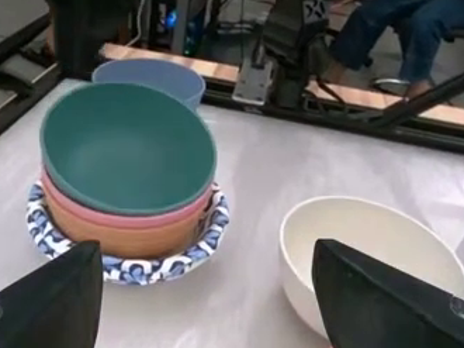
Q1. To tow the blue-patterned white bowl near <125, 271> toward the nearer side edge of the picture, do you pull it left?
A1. yes

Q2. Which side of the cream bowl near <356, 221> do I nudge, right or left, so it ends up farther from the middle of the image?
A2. left

